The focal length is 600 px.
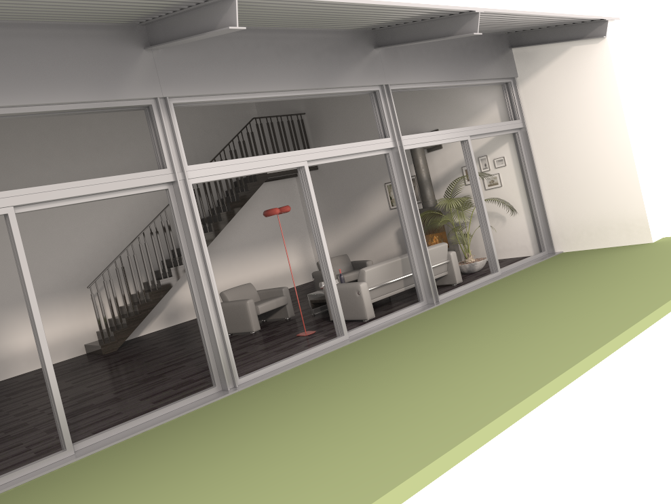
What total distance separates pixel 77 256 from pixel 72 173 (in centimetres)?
215

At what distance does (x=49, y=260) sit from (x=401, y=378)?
8798 millimetres

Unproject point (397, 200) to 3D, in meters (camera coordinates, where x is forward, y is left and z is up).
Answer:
(8.25, -0.85, 0.71)

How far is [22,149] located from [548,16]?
1037 cm

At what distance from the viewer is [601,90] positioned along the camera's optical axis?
911 cm

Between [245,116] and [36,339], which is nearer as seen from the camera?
[36,339]

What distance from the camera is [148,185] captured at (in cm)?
595

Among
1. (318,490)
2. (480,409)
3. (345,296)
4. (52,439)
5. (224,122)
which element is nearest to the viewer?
(318,490)

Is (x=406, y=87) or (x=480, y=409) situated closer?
(x=480, y=409)

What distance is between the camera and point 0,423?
7332mm

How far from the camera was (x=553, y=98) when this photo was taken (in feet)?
31.9

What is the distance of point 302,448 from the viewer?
420 centimetres

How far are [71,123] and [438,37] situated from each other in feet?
29.8

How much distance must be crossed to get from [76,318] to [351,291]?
20.9 feet

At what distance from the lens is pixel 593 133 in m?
9.34

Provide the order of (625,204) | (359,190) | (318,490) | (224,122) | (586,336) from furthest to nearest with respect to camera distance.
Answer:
1. (224,122)
2. (359,190)
3. (625,204)
4. (586,336)
5. (318,490)

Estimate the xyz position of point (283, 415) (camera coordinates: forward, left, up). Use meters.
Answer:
(5.03, 0.43, -1.35)

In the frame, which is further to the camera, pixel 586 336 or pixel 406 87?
pixel 406 87

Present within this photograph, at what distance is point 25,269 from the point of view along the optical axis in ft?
16.9

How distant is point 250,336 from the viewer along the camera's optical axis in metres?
9.27

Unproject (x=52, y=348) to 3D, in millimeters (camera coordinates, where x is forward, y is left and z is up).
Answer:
(11465, 5350, -1812)

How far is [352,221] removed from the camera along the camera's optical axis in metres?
14.1

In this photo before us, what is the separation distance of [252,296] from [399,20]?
5.21 m
